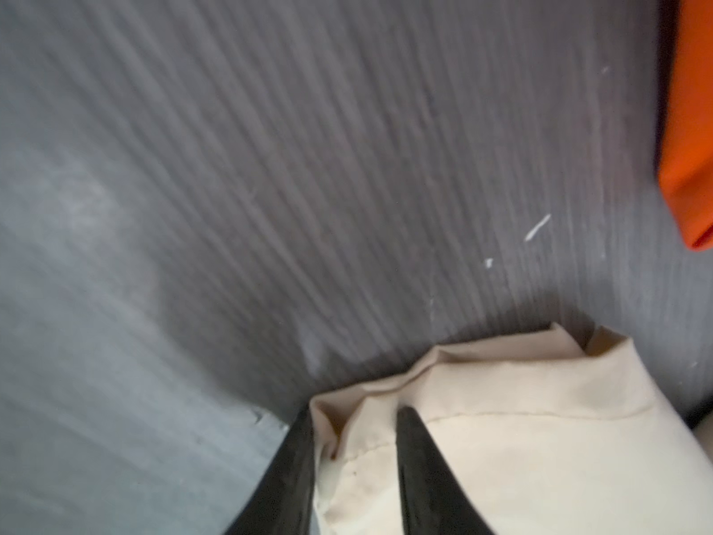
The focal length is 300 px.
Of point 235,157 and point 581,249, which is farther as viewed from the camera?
point 581,249

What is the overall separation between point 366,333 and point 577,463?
5.14 inches

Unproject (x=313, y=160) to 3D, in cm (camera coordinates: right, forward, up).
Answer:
(-0.9, 6.4, 2.2)

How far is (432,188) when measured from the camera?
7.5 centimetres

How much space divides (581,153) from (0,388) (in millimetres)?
152

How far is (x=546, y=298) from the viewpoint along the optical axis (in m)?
0.11

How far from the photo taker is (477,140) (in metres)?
0.07

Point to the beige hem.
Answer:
(494,440)

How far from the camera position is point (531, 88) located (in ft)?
0.23

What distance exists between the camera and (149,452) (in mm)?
84

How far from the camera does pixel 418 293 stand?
3.48 inches

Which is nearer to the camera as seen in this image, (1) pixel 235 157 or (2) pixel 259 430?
(1) pixel 235 157

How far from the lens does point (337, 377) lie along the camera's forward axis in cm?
9.3

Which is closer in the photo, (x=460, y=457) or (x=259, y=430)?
(x=259, y=430)

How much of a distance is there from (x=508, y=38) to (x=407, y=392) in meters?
0.09

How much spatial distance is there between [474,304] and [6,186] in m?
0.11

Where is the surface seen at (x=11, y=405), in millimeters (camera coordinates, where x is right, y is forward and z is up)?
(-77, 67, -29)

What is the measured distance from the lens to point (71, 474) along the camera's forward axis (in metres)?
0.08
